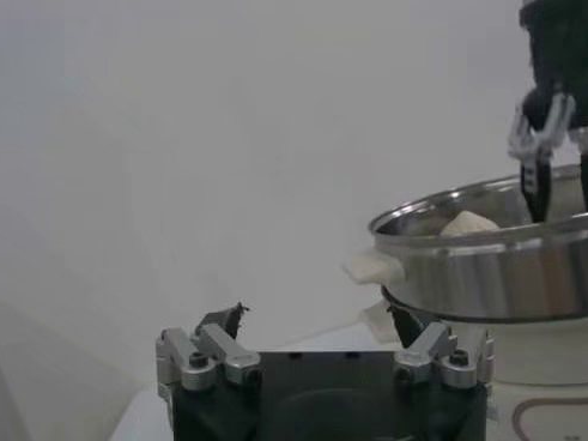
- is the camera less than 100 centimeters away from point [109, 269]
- Yes.
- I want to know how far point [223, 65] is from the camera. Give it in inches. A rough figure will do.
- Roughly 25 inches.
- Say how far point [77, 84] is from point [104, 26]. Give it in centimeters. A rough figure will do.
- Roughly 10 centimeters.
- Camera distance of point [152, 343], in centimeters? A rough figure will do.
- Roughly 66 centimeters.
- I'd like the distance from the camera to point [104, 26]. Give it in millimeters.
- Roughly 605 millimeters.
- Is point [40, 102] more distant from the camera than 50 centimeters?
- Yes.
